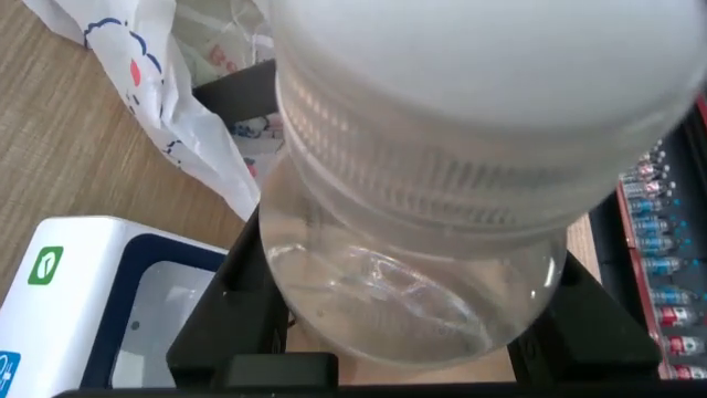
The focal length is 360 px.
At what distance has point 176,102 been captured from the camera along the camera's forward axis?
0.665 ft

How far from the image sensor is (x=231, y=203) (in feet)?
0.774

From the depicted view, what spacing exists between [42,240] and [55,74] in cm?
9.8

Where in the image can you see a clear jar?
[420, 275]

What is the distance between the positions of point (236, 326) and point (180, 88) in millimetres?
172

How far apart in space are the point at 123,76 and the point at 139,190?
0.080 meters

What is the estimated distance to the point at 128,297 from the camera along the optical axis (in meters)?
0.164

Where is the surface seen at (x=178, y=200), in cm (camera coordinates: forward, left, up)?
(27.1, 13.0, -0.3)

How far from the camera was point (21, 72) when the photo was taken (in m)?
0.194

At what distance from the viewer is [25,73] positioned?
0.642 ft

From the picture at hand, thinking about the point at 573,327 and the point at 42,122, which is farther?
the point at 42,122

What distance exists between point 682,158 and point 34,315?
83.24 inches

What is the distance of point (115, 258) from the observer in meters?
0.165

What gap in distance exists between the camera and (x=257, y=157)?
299 mm

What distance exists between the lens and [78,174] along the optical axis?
214 millimetres

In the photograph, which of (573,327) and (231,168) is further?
(231,168)

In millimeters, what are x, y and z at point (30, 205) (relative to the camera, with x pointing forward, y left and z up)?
(191, 172, -5)

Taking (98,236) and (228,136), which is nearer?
(98,236)
